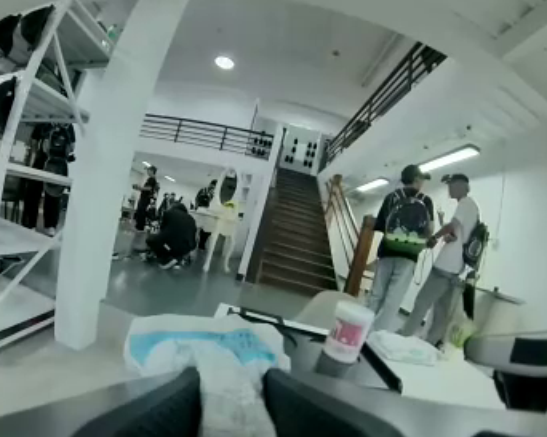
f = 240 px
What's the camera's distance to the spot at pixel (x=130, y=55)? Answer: 46.8 in
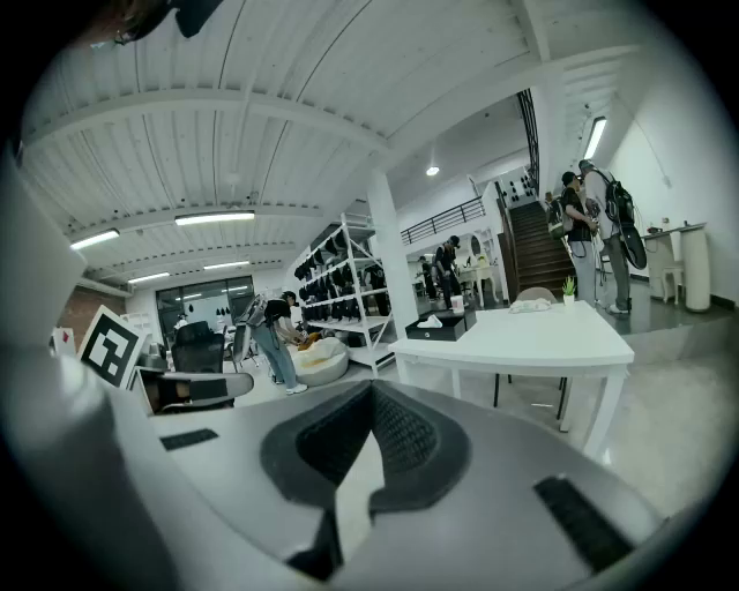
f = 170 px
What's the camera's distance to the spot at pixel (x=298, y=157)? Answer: 72.3 in
